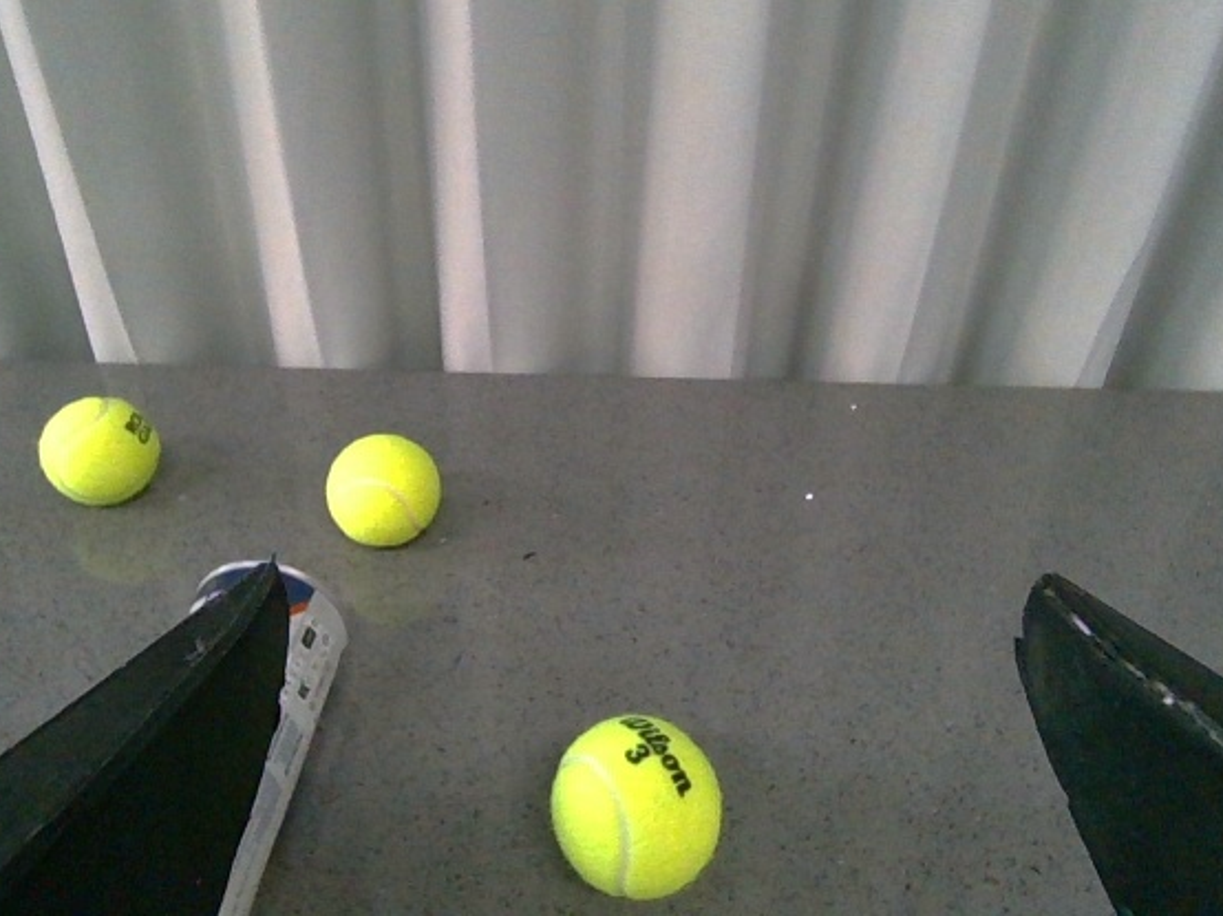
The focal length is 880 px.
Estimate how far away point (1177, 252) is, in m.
0.695
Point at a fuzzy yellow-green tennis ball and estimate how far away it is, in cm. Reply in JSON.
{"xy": [639, 806], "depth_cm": 32.6}
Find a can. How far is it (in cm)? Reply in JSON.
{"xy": [314, 623], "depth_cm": 42.5}
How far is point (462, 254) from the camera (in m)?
0.679
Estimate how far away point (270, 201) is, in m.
0.654
